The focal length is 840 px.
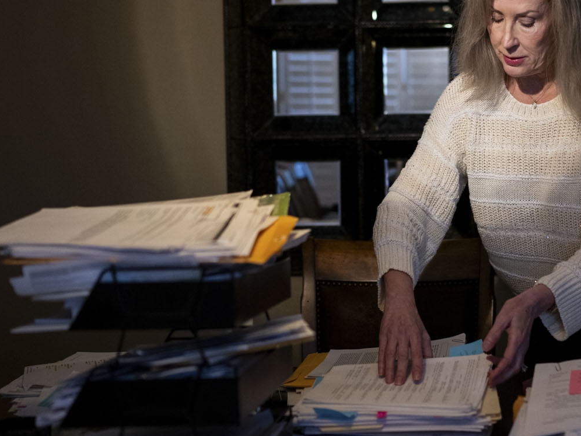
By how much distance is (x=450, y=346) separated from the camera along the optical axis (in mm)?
1487

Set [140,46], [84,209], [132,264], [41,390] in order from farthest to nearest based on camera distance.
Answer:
[140,46], [41,390], [84,209], [132,264]

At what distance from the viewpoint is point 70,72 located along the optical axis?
2852mm

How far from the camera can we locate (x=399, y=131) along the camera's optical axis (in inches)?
107

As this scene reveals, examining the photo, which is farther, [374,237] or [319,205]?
[319,205]

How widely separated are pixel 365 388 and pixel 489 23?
0.82 metres

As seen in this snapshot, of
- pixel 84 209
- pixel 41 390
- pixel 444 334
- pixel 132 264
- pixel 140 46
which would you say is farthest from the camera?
pixel 140 46

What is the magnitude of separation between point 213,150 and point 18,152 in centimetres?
66

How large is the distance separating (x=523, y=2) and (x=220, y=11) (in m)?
1.39

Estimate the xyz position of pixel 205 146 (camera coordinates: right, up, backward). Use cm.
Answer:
(-28, 24, -282)

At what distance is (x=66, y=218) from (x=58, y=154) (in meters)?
1.96

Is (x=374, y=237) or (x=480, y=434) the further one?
(x=374, y=237)

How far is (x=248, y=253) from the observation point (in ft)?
2.84

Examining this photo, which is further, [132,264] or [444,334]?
[444,334]

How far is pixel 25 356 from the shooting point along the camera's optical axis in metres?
3.00

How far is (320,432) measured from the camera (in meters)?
1.15

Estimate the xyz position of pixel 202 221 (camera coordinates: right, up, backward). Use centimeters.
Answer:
(-10, 0, -97)

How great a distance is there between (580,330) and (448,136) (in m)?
0.47

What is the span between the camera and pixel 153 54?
110 inches

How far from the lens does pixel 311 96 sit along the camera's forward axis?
9.16 ft

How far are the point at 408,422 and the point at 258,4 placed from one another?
74.5 inches

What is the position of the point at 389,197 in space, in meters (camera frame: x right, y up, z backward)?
(0.20, 0.04, -1.66)

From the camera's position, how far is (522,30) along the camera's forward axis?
1581mm
